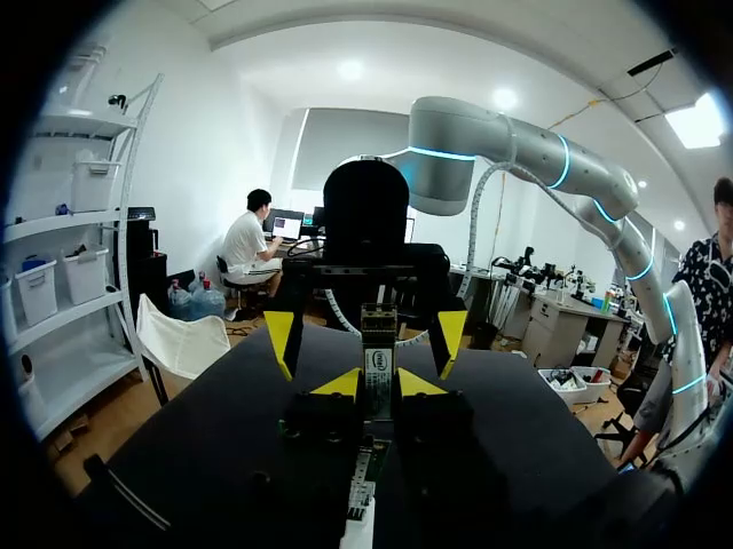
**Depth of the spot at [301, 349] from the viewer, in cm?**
46.3

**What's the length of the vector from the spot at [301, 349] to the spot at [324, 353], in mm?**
49

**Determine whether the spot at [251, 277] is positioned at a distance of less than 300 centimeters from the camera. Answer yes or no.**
yes

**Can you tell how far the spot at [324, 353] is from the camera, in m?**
0.462

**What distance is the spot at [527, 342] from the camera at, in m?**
1.726

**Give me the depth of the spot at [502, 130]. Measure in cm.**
24.2

